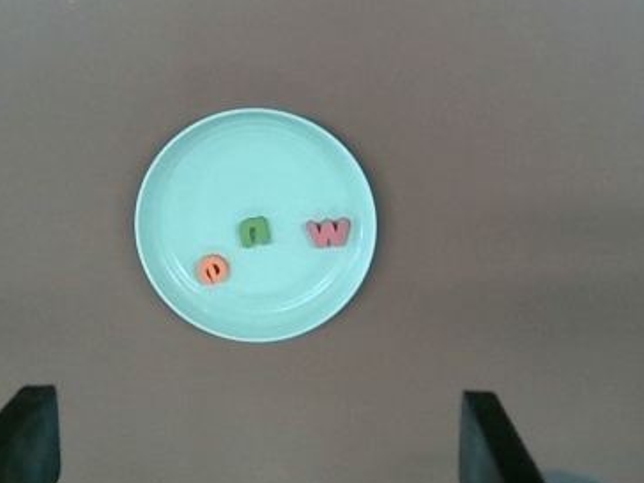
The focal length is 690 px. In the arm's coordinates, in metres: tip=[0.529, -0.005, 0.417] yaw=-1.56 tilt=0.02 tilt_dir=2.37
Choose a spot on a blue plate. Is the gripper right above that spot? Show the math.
Blue plate: at (248, 190)
Spot straight below the gripper: (300, 163)
Gap right in the picture: about -0.044 m
Gap up in the picture: about -0.023 m
Picture right, in the arm's axes = (cos(yaw), sin(yaw)) = (cos(-1.56), sin(-1.56)) = (0.011, -1.000)
Picture up, in the arm's axes = (-sin(yaw), cos(yaw)) = (1.000, 0.011)
Move = gap right * picture right + gap up * picture up = -0.044 * (0.011, -1.000) + (-0.023) * (1.000, 0.011) = (-0.023, 0.044) m
Goal = tip + move = (0.529, -0.005) + (-0.023, 0.044) = (0.506, 0.039) m
Length of the move = sqrt((-0.023)^2 + 0.044^2) = 0.050 m
Lined up (within 0.02 m)? 0.050 >= 0.02, so no
